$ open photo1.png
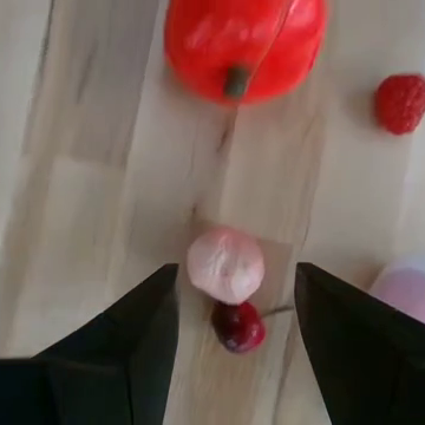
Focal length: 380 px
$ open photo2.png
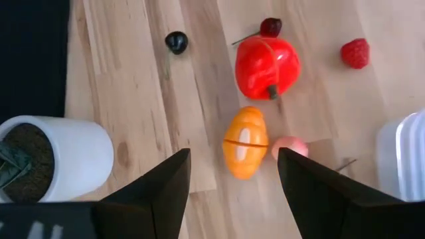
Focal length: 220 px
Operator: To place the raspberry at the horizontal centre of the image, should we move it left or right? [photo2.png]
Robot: left
